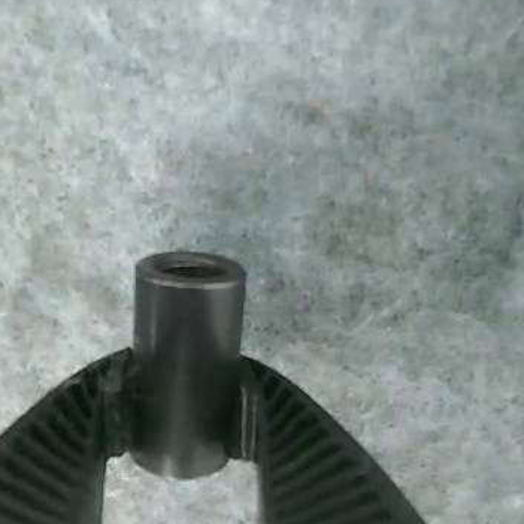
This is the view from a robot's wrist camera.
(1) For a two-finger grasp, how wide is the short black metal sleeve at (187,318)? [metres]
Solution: It's about 0.018 metres across.
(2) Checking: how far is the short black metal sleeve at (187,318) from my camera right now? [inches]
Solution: The depth is 4.3 inches.
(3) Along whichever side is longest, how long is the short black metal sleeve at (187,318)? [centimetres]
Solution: I make the short black metal sleeve at (187,318) about 3.9 centimetres.
